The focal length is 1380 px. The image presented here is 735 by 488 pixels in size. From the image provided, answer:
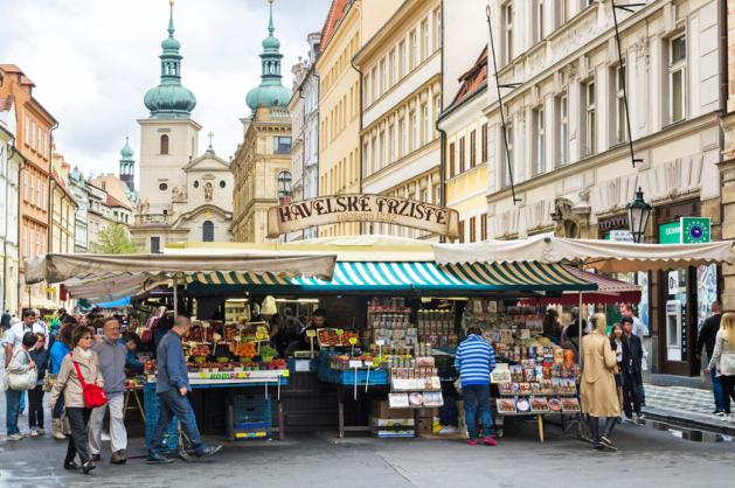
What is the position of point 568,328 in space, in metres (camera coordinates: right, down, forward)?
(3.27, 1.38, 22.45)

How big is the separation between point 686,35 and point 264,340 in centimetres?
1211

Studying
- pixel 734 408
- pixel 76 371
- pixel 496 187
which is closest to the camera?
pixel 76 371

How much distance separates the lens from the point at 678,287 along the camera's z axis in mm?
26859

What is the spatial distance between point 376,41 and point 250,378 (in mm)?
42706

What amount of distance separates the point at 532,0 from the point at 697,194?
12108mm

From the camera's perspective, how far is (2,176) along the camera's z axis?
70625 millimetres

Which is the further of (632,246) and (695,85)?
(695,85)

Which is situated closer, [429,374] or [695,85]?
[429,374]

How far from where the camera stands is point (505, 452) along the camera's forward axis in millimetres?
16359

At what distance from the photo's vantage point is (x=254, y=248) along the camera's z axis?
1984cm

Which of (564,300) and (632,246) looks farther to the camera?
(564,300)

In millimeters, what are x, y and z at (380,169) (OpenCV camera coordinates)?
(544, -3143, 58469)

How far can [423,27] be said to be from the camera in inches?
2020

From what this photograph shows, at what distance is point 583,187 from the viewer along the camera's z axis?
31906mm

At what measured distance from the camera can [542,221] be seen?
35.0 m

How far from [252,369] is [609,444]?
4.54 m

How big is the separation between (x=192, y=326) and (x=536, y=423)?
5.52m

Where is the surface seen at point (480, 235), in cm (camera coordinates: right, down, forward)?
(342, -26, 4162)

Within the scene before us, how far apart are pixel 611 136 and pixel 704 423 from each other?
11918 mm

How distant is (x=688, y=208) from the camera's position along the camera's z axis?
26188mm

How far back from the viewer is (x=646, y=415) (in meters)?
21.5

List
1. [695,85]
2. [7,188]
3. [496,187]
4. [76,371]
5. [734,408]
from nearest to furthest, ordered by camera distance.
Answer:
[76,371]
[734,408]
[695,85]
[496,187]
[7,188]
